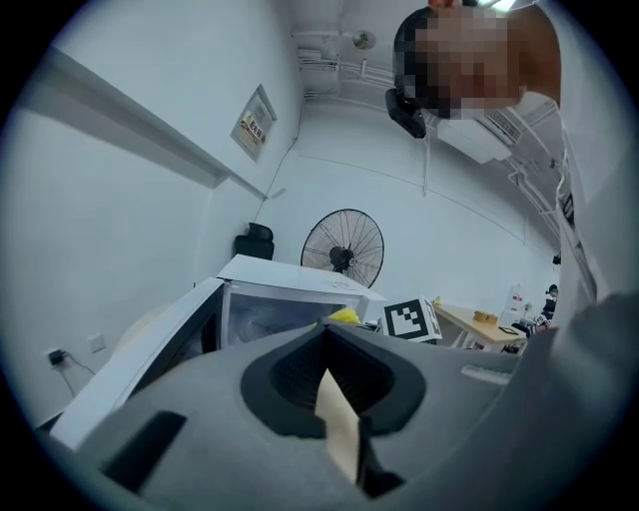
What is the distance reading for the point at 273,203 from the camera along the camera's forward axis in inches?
65.88

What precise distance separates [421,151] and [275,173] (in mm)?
1869

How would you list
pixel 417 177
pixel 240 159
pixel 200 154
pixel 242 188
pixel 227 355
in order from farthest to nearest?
pixel 417 177 > pixel 242 188 > pixel 240 159 > pixel 200 154 > pixel 227 355

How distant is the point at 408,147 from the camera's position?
153.6 cm

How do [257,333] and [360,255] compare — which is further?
[360,255]

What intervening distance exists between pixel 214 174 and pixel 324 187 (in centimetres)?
112.7

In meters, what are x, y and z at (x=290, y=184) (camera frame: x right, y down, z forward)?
(-0.379, -0.814, 1.659)

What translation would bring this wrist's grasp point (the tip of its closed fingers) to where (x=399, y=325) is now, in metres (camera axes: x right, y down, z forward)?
(0.095, 0.044, 0.068)

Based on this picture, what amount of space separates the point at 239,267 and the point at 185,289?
40.16 inches

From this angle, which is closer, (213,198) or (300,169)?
(213,198)

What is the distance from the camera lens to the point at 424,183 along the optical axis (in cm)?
156.2

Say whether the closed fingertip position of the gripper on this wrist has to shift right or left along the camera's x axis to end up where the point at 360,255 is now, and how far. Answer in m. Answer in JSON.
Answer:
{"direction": "right", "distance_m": 0.301}

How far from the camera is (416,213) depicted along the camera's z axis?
5.251 feet

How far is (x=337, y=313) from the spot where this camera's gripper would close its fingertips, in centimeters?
17.0

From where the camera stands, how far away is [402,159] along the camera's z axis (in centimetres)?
156.0

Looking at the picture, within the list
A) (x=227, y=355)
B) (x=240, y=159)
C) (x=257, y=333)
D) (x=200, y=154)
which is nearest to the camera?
(x=227, y=355)

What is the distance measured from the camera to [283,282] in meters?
0.334

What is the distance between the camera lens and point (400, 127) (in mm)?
1506

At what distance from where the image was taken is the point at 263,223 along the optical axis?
167.6 centimetres

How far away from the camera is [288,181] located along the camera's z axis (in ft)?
5.440

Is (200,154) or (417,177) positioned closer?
(200,154)

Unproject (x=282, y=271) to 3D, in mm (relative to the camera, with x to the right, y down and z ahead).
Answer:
(-118, 55, 433)

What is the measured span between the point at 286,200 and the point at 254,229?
546mm

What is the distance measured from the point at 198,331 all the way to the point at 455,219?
2.432 meters

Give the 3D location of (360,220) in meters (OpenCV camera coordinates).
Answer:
(0.297, -0.257, 1.129)

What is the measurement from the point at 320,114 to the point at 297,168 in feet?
2.830

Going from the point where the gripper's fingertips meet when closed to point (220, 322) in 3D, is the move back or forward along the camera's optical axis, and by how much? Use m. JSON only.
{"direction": "forward", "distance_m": 0.136}
